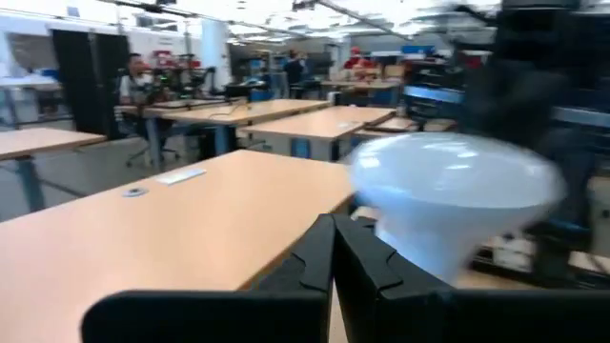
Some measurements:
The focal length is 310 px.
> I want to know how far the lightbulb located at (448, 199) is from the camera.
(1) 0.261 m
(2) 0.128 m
(2)
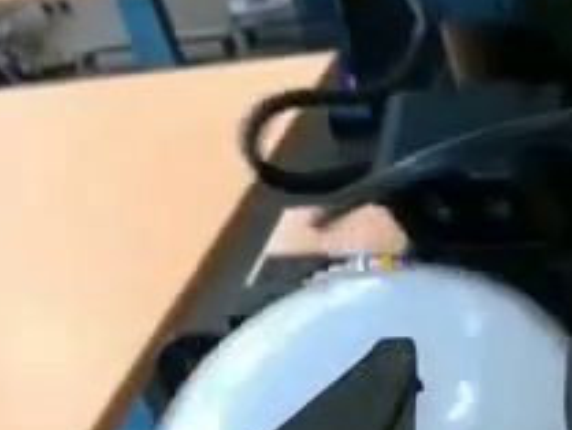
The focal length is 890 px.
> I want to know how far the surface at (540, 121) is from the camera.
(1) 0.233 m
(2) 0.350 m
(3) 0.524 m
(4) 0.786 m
(1)
